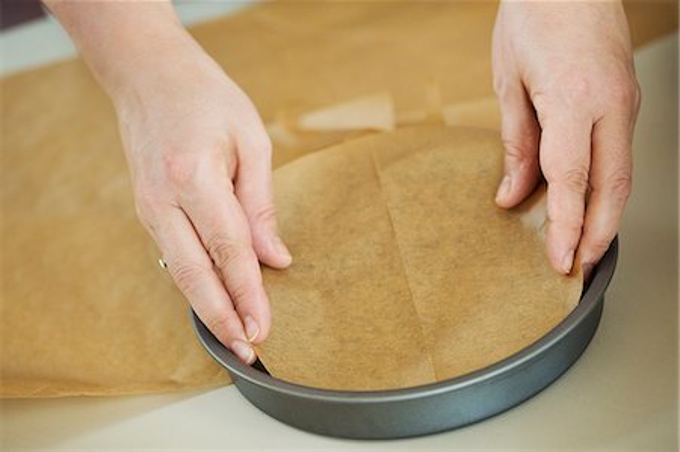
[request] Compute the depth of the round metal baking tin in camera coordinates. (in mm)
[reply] Roughly 767 mm.
